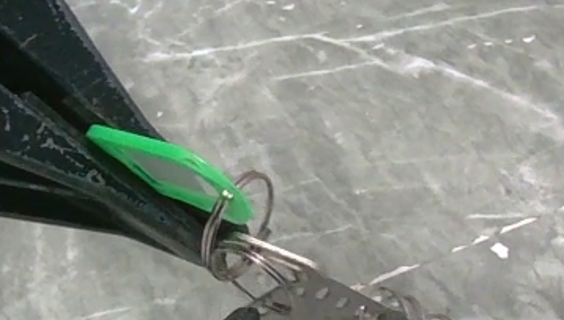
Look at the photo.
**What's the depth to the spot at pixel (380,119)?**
36.3 cm.

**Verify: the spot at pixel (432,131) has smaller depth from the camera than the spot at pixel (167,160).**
No.

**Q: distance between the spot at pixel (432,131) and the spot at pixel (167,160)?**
22.9 cm.

